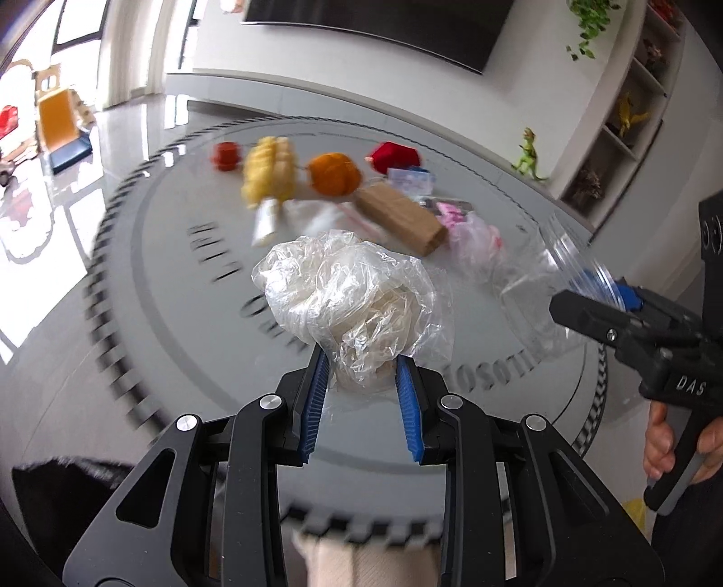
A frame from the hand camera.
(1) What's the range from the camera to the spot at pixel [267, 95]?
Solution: 131.3 cm
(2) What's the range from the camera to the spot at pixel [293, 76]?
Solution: 143.5 cm
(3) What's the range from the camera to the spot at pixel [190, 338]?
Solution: 15.7 cm
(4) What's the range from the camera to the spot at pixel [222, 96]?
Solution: 138.5 cm
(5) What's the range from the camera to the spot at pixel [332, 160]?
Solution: 30.8 cm
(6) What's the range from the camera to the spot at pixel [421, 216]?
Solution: 29.0 cm
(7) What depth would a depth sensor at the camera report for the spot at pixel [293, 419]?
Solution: 7.3 cm
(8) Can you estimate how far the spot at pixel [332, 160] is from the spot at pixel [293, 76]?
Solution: 175.6 cm
